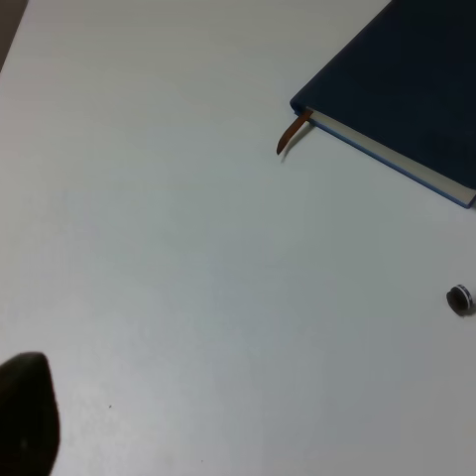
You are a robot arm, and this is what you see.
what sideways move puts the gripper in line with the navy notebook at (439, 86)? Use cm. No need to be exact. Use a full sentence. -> Centering the tool tip on the navy notebook at (439, 86) calls for a sideways translation of 12 centimeters right.
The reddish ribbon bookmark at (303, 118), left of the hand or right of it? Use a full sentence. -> Aligning the TCP with the reddish ribbon bookmark at (303, 118) requires a shift to the right.
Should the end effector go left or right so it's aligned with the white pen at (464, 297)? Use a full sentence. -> The white pen at (464, 297) is positioned to the gripper's right.
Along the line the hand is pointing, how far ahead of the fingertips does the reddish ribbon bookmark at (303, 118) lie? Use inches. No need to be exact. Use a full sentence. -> In the pointing direction, the distance still to close between the jaws and the reddish ribbon bookmark at (303, 118) is 13 inches.
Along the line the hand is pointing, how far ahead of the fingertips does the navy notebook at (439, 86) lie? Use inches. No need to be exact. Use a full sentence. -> The approach-axis offset between the TCP and the navy notebook at (439, 86) is 14 inches.
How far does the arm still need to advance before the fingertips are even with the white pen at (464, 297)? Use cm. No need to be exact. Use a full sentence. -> Projected onto the approach axis, the distance from the fingertips to the white pen at (464, 297) comes to 22 centimeters.
